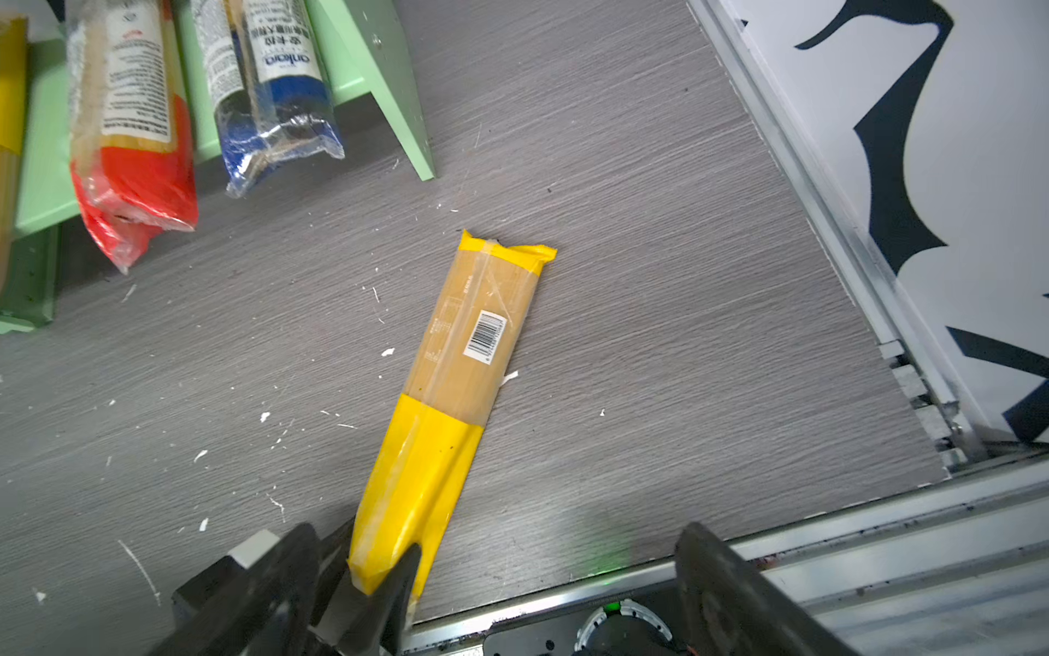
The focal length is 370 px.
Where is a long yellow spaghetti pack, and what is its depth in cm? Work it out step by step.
Pixel: (449, 392)
Edge pixels: (399, 400), (481, 432)
Apparent span = √((481 − 399)² + (432 − 400)²) = 88 px
Physical span ≈ 7.3 cm
Depth = focal length × physical span / apparent span = 370 × 7.3 / 88 = 30.7 cm
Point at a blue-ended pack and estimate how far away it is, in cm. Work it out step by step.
Pixel: (271, 101)
Edge pixels: (211, 99), (324, 77)
Apparent span = √((324 − 211)² + (99 − 77)²) = 115 px
Physical span ≈ 7.1 cm
Depth = focal length × physical span / apparent span = 370 × 7.1 / 115 = 22.8 cm
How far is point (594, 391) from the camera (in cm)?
30.4
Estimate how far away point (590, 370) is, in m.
0.31
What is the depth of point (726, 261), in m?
0.31
